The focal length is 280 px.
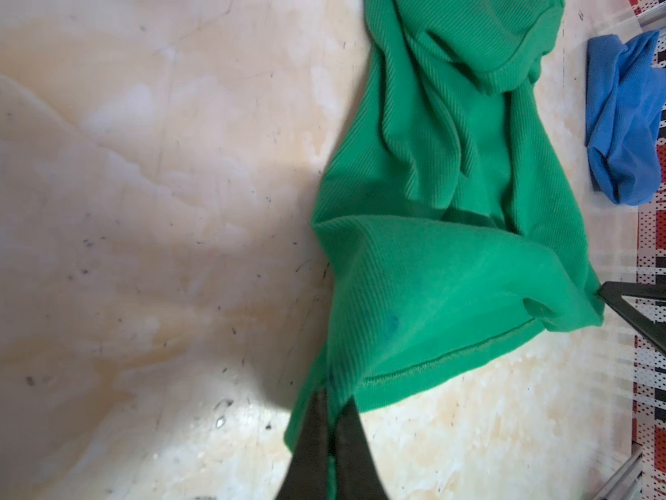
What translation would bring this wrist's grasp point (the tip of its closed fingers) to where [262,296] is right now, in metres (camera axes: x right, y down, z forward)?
(-0.029, -0.030, 0.031)

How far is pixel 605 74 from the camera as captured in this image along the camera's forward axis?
0.335 metres

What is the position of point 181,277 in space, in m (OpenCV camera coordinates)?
(-0.058, 0.010, 0.107)

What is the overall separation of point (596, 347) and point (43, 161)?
551 mm

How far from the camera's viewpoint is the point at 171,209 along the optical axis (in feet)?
0.345

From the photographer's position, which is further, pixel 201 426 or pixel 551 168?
pixel 551 168

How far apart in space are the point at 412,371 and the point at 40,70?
0.203 m

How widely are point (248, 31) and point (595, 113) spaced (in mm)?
426

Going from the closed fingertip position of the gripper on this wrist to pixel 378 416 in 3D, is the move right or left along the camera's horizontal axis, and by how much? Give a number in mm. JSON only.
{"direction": "right", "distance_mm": 29}

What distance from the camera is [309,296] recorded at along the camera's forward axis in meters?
0.138

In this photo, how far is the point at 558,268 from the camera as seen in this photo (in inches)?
7.56

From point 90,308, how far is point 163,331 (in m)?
0.024

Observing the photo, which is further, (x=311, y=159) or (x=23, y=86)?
(x=311, y=159)

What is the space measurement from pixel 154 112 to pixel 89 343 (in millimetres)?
79

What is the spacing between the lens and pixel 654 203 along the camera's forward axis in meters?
0.531

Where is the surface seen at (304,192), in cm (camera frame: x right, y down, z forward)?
(-1.4, -2.6, 13.6)

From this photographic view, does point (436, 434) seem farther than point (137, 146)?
Yes

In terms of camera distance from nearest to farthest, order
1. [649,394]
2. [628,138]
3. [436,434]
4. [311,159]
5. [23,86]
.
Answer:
1. [23,86]
2. [311,159]
3. [436,434]
4. [628,138]
5. [649,394]

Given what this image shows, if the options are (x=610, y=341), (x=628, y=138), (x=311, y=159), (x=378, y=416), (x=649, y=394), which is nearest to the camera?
(x=311, y=159)

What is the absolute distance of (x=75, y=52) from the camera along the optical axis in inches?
3.53

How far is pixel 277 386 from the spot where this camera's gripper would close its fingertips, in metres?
0.043

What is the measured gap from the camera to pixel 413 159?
0.501 feet

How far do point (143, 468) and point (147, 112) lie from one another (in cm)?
12.1

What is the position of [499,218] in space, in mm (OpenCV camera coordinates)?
(125, -22, 213)

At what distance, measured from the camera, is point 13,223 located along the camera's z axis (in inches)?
3.25

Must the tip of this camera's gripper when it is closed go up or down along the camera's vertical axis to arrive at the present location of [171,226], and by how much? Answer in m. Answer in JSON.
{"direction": "up", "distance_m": 0.058}

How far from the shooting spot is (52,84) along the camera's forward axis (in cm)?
8.7
